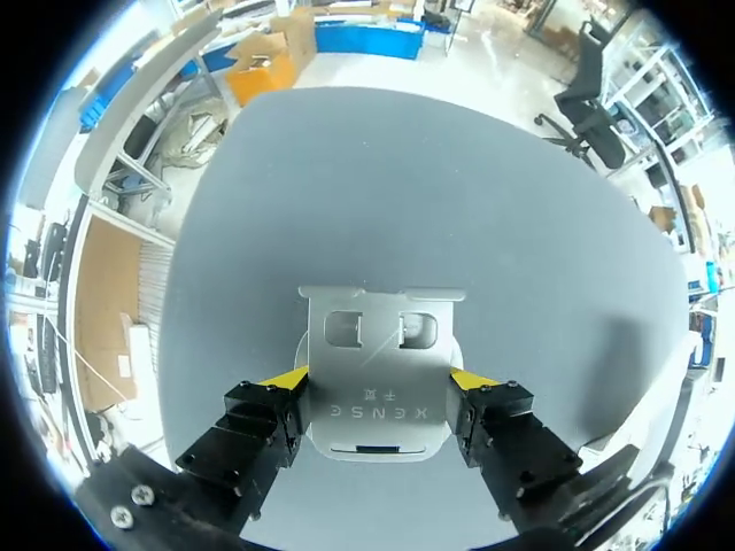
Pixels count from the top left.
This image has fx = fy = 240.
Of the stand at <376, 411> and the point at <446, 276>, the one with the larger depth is the point at <446, 276>.
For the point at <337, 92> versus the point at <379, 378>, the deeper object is the point at <337, 92>.
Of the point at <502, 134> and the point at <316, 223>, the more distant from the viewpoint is the point at <502, 134>.
